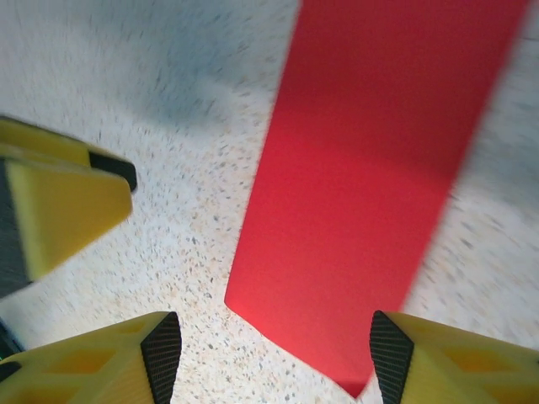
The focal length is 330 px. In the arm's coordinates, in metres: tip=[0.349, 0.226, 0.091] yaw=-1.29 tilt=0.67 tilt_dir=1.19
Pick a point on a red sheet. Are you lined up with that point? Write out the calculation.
Red sheet: pixel (388, 79)
Going straight down, the gripper lands at: (365, 264)
Error right in the picture ≈ 0.011 m
Error up in the picture ≈ 0.087 m
Picture right, in the arm's axes = (cos(yaw), sin(yaw)) = (cos(-1.29), sin(-1.29)) = (0.277, -0.961)
Picture up, in the arm's axes = (-sin(yaw), cos(yaw)) = (0.961, 0.277)
Move = error right × picture right + error up × picture up = 0.011 × (0.277, -0.961) + 0.087 × (0.961, 0.277) = (0.087, 0.014) m
Target = tip + move = (0.349, 0.226) + (0.087, 0.014) = (0.436, 0.240) m
Length of the move = √(0.087² + 0.014²) = 0.088 m
Lined up (within 0.02 m)? 0.088 ≥ 0.02, so no
